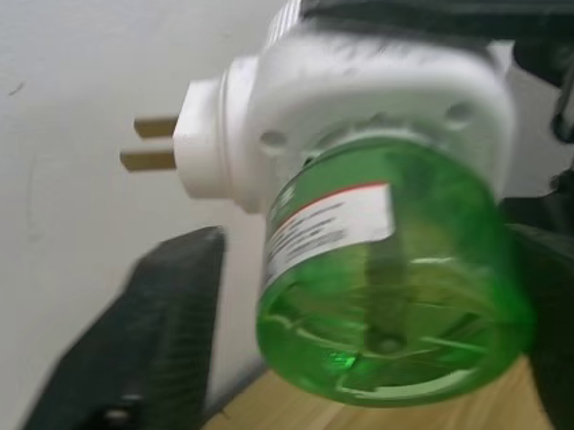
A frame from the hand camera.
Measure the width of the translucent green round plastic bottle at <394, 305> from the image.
That'd be about 37 millimeters.
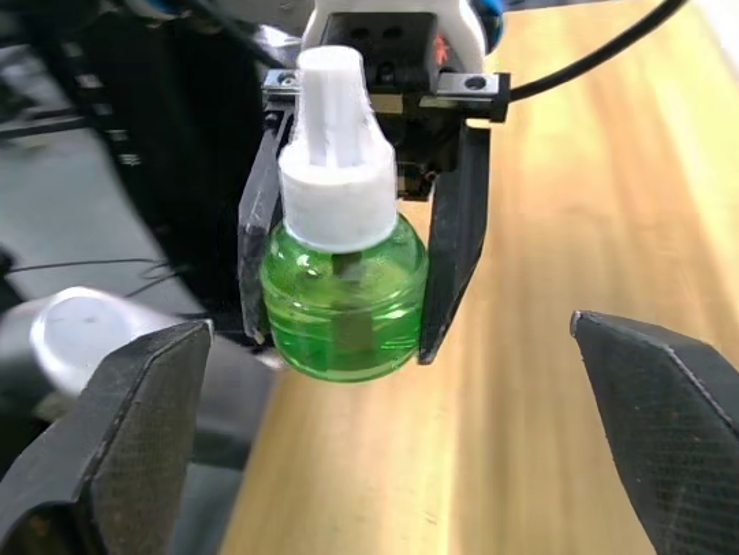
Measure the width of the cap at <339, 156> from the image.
That'd be about 23 millimeters.
